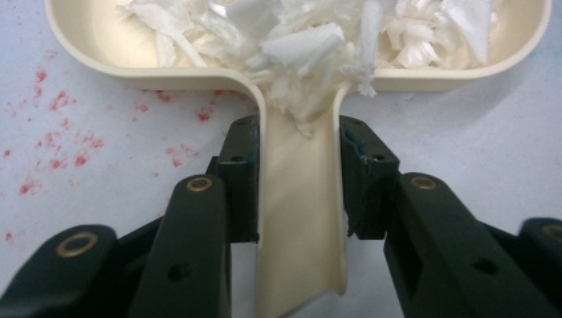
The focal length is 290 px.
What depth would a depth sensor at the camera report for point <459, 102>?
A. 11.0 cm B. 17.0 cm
A.
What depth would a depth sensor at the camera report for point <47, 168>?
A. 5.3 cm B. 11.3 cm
B.
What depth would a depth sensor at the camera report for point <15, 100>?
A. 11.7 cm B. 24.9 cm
A.
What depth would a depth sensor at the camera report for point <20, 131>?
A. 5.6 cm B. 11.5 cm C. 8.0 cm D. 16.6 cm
B.
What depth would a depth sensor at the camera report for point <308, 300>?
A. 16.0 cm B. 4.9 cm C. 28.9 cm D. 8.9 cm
D.
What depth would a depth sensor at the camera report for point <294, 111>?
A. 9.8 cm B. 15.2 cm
A.
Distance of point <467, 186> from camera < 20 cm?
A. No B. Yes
B.
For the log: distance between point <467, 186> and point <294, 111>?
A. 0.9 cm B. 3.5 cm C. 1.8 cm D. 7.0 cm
D.
